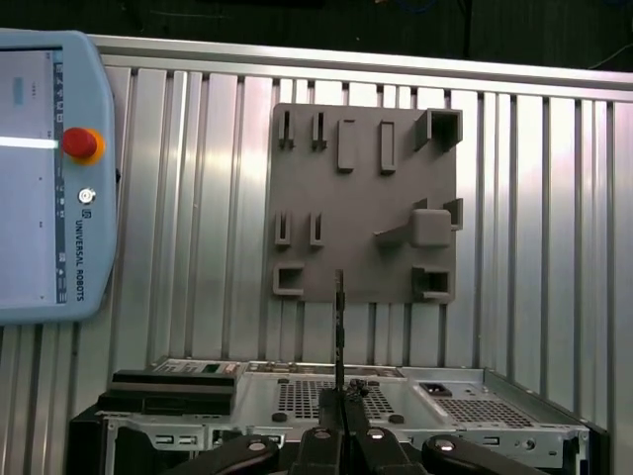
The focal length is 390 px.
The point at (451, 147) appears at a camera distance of 44.1 cm.
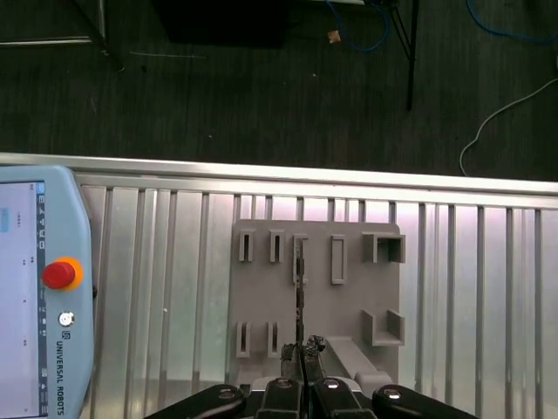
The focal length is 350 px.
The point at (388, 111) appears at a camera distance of 128.2 cm.
